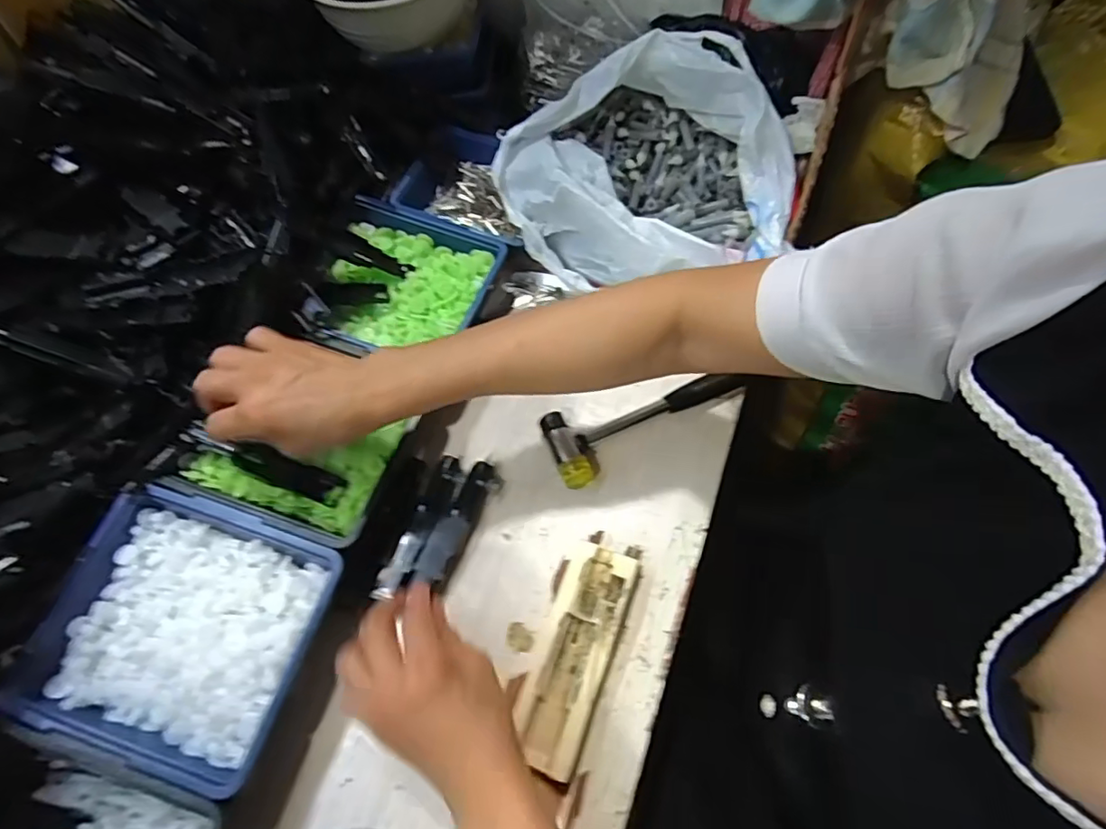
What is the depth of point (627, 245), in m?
0.464
